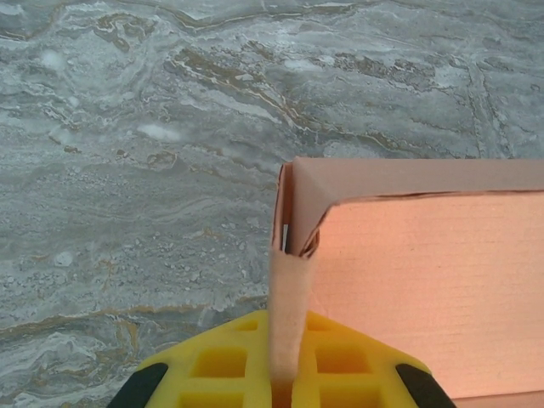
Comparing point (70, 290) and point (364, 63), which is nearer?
point (70, 290)

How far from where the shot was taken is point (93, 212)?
0.745 feet

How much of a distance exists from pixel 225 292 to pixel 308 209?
0.551ft

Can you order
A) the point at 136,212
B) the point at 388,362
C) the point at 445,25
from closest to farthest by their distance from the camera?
the point at 388,362 → the point at 136,212 → the point at 445,25

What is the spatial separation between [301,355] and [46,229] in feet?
0.710

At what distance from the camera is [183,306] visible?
0.214m

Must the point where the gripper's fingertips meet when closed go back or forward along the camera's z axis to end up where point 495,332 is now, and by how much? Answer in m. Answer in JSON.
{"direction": "forward", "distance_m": 0.024}

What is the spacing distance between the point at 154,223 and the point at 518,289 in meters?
0.207

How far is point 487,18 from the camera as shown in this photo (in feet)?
1.459

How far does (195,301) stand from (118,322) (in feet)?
0.155

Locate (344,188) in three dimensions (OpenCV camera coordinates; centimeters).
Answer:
(1.4, -0.3, 6.7)

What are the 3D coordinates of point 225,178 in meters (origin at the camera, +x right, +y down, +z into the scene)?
(-0.039, -0.020, 0.259)

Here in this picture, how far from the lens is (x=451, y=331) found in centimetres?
11.3

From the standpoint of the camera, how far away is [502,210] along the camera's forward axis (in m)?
0.092

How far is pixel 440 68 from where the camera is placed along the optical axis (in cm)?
37.6

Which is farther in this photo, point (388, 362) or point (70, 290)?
point (70, 290)

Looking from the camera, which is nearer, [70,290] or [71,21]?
[70,290]

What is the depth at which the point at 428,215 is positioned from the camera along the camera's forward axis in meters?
0.091

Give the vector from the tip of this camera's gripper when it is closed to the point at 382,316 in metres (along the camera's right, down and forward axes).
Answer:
(0.033, 0.001, 0.013)

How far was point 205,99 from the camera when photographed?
0.288 m

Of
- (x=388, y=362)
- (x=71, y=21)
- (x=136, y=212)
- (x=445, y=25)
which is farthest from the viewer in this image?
(x=445, y=25)

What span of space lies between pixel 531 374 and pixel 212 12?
0.372m

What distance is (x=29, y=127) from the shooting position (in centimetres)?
24.3

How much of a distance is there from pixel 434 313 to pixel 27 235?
236mm

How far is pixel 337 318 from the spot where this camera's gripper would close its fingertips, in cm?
2.1

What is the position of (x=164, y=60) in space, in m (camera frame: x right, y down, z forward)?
(-0.100, -0.129, 0.296)

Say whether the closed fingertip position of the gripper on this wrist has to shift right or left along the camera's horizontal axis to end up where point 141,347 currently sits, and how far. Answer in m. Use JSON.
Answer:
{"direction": "left", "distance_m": 0.082}
